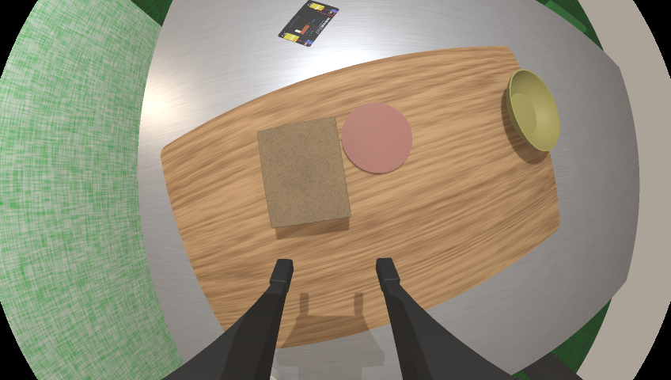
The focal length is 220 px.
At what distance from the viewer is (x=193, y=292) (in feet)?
0.869

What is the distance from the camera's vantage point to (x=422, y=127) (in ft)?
0.824

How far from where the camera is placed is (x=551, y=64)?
0.241 meters

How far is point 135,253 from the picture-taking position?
0.334 m

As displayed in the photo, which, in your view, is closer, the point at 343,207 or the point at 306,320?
the point at 343,207

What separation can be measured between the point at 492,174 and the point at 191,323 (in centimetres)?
52.5

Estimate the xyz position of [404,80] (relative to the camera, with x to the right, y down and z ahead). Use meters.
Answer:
(0.089, -0.141, 0.250)

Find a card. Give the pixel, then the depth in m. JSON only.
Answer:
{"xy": [308, 23], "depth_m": 0.249}

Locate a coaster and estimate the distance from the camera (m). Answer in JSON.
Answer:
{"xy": [377, 138], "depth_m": 0.249}

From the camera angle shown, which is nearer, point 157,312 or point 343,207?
point 343,207

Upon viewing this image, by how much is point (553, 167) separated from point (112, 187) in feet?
2.763

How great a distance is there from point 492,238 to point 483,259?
33mm

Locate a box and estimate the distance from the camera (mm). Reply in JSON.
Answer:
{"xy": [303, 172], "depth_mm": 217}

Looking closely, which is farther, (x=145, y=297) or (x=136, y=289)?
(x=145, y=297)

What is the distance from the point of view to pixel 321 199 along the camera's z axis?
0.217 m

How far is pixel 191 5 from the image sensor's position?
24.9 cm

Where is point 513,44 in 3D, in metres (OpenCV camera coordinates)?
(0.326, -0.265, 0.243)

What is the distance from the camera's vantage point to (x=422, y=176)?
25.3 cm

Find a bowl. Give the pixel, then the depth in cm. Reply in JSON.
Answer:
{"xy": [532, 110], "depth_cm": 24.2}

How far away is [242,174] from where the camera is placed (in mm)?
257

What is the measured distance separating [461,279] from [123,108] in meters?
0.715
